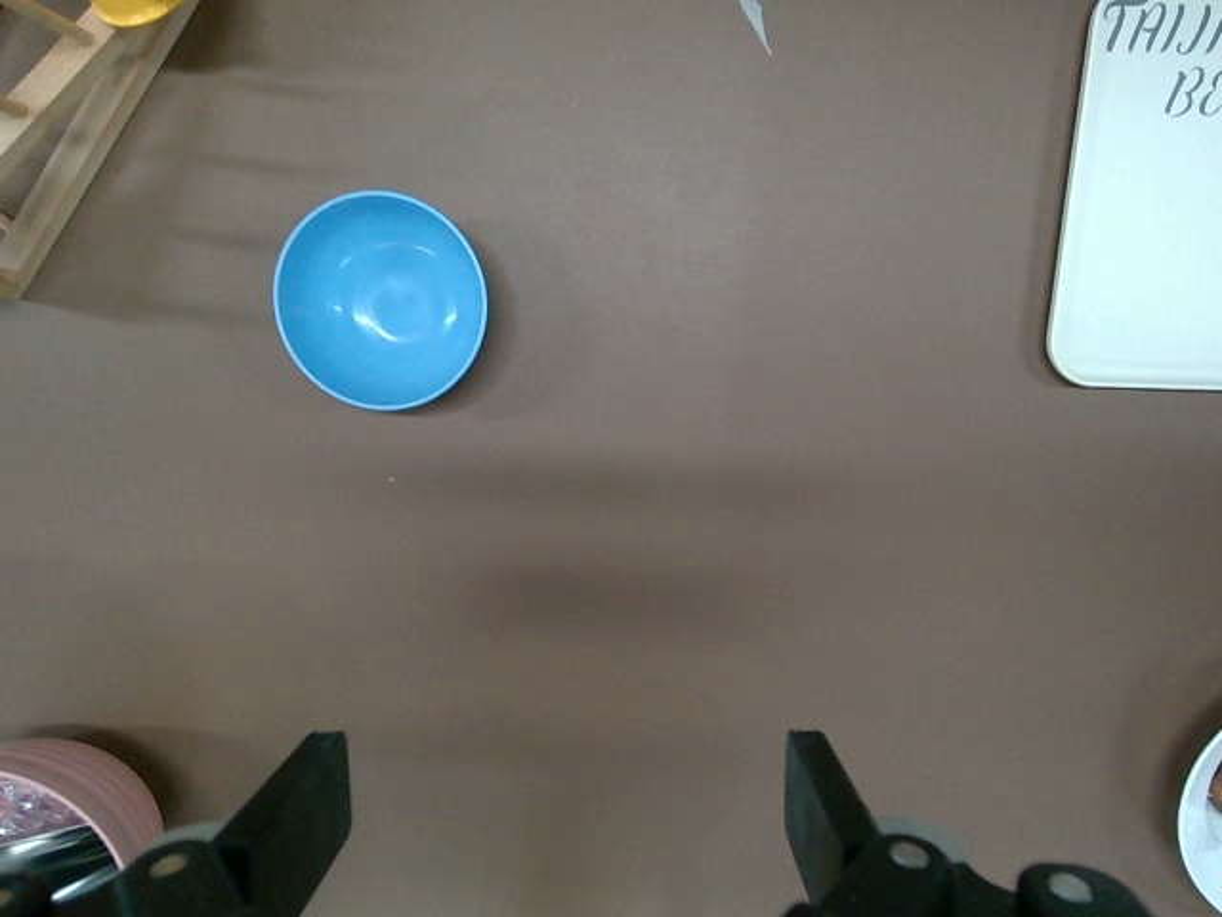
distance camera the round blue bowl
About 49.9 centimetres.
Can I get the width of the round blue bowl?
About 13.2 centimetres.
